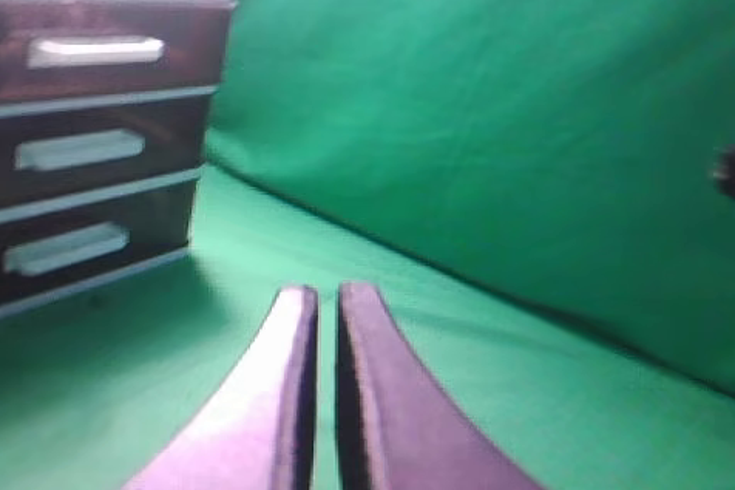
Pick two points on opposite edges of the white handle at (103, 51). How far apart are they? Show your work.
Real size ≈ 10.9 cm
Opposite edges: (28, 53), (164, 50)
Size in the image = √((164 - 28)² + (53 - 50)²) = 136 px
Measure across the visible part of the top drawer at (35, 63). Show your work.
Real size ≈ 7.5 cm
Opposite edges: (34, 100), (37, 1)
Size in the image = √((37 - 34)² + (100 - 1)²) = 99 px
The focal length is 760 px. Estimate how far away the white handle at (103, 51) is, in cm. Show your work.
Distance = focal length × real size / size in the image = 760 × 10.9 / 136 = 60.9 cm
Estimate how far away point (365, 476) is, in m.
0.072
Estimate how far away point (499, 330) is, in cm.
77.7
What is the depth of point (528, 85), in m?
0.757
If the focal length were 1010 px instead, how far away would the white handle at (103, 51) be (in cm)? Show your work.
Distance = focal length × real size / size in the image = 1010 × 10.9 / 136 = 80.9 cm
